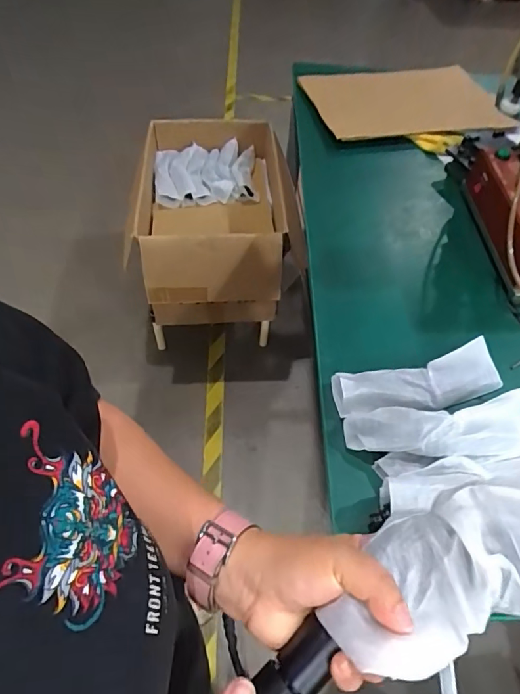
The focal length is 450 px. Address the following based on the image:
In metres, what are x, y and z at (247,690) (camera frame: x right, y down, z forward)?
(-0.007, 0.192, 0.253)

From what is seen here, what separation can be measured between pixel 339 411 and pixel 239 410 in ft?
2.714

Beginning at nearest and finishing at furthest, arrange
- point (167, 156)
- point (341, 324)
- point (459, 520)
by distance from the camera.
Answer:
point (459, 520) → point (341, 324) → point (167, 156)

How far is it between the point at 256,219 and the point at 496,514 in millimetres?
1328

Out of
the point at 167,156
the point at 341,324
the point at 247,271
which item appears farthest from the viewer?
the point at 167,156

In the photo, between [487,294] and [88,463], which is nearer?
[88,463]

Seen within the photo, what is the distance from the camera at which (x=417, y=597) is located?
0.886ft

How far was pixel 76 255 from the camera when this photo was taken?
165.4cm

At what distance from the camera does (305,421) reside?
4.652ft

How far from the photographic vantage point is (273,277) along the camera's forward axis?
122.4cm

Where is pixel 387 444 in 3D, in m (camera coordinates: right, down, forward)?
(0.179, 0.137, 0.636)

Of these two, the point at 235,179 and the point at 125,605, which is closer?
the point at 125,605

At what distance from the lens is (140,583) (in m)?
0.223

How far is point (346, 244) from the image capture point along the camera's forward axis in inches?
37.93

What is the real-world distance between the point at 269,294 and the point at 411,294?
1.579ft

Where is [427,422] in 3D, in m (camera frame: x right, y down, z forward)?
(0.228, 0.103, 0.617)

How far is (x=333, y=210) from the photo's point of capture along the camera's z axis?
1.032 metres

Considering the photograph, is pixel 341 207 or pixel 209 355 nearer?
pixel 341 207

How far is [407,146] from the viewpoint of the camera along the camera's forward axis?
1.116 meters

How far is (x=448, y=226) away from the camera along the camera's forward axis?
984 millimetres

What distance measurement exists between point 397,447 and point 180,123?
135.4 cm

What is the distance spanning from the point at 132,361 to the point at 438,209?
1092 mm

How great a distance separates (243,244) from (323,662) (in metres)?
1.000
